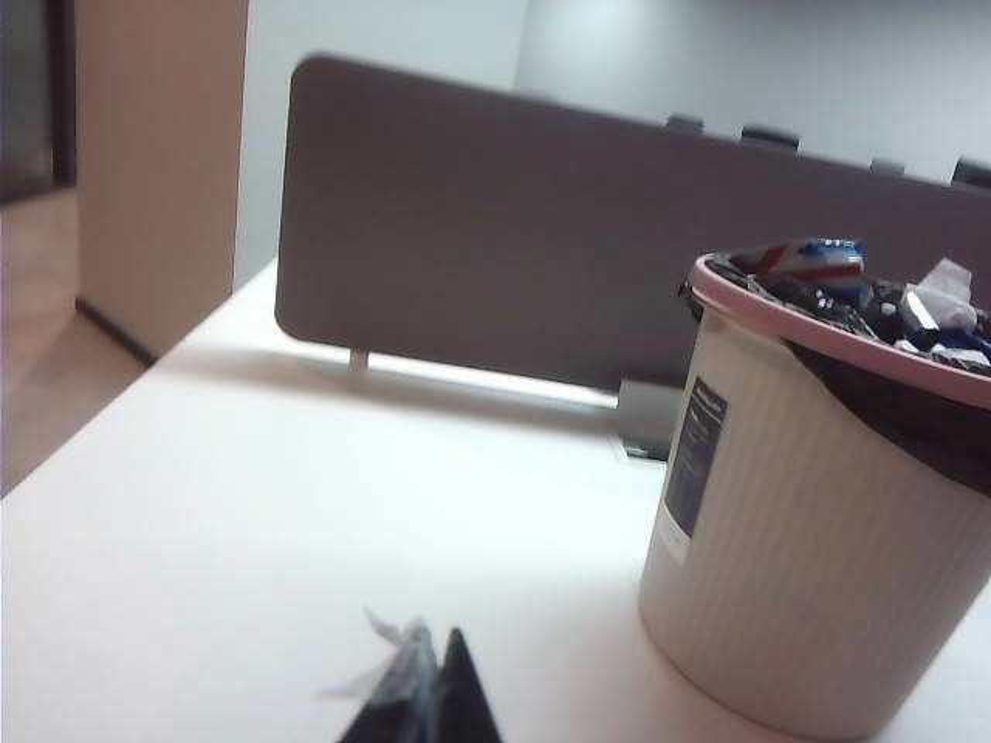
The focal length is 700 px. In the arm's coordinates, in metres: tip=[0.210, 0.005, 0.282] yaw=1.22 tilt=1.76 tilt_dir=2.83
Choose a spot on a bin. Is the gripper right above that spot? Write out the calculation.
Bin: at (805, 513)
Where the gripper would land: below the image
Gap right in the image ≈ 0.194 m
Gap up in the image ≈ 0.270 m
Image right, in the arm's axes = (cos(yaw), sin(yaw)) = (cos(1.22), sin(1.22)) = (0.344, 0.939)
Image up, in the arm's axes = (-sin(yaw), cos(yaw)) = (-0.939, 0.344)
Move = gap right · image right + gap up · image up = 0.194 · (0.344, 0.939) + 0.270 · (-0.939, 0.344) = (-0.187, 0.275) m
New position = tip + move = (0.210, 0.005) + (-0.187, 0.275) = (0.023, 0.280) m
Length of the move = √((-0.187)² + 0.275²) = 0.333 m
Lined up (within 0.02 m)? 0.333 ≥ 0.02, so no
